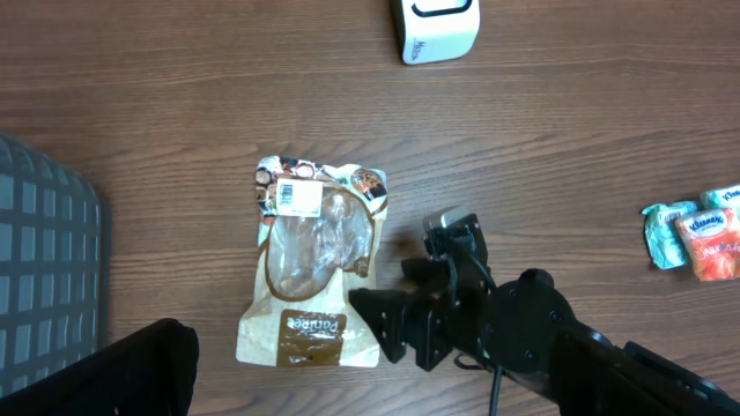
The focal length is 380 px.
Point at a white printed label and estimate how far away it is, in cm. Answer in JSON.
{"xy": [298, 192], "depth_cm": 41.0}
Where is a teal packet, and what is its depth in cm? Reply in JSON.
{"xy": [666, 249], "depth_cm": 44.9}
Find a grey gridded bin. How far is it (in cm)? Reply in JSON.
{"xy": [54, 225], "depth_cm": 31.6}
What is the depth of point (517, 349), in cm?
22.1
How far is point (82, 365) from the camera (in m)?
0.07
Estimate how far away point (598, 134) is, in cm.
48.4
